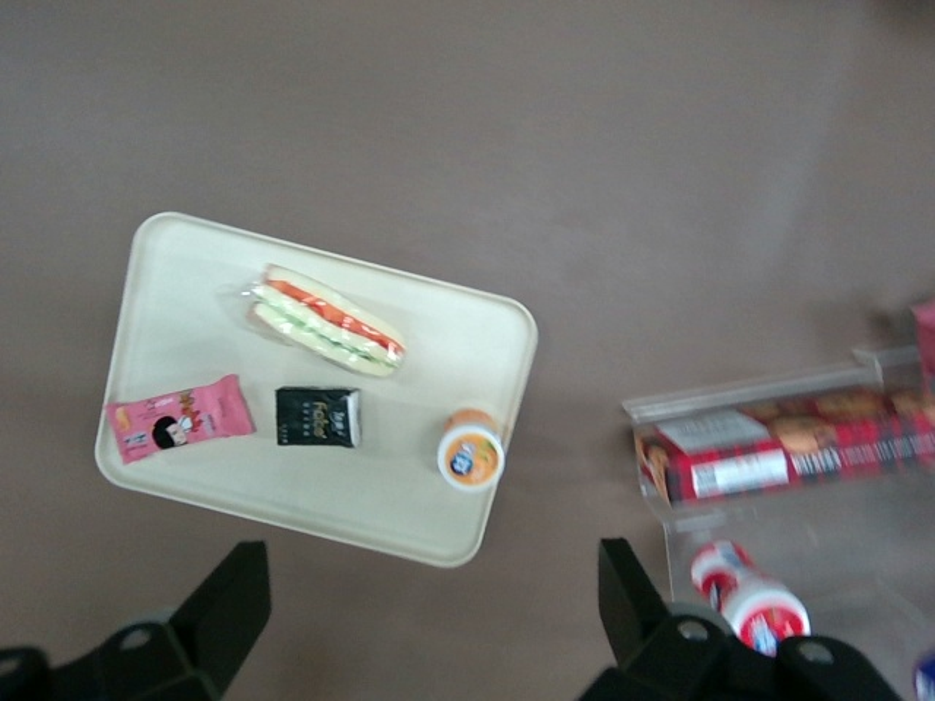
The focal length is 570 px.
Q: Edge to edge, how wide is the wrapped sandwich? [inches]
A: 2.2 inches
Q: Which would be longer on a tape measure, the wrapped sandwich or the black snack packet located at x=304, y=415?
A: The wrapped sandwich
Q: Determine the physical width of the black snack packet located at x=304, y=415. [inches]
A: 2.0 inches
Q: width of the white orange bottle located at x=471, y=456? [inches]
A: 2.1 inches
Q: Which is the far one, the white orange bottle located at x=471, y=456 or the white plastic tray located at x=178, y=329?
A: The white plastic tray
